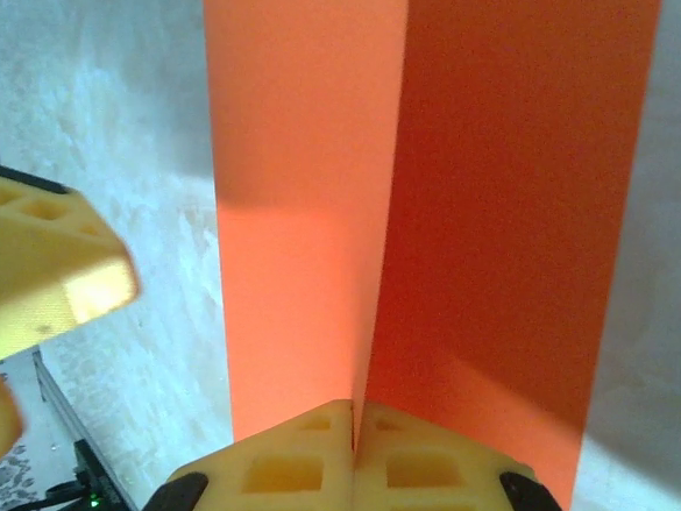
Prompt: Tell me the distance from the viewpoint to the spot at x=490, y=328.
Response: 3.8 inches

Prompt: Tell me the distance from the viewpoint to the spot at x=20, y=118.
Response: 15.7 inches

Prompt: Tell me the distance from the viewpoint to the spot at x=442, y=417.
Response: 4.2 inches

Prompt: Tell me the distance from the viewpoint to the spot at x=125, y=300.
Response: 4.8 inches

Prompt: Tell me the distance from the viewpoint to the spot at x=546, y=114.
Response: 3.2 inches

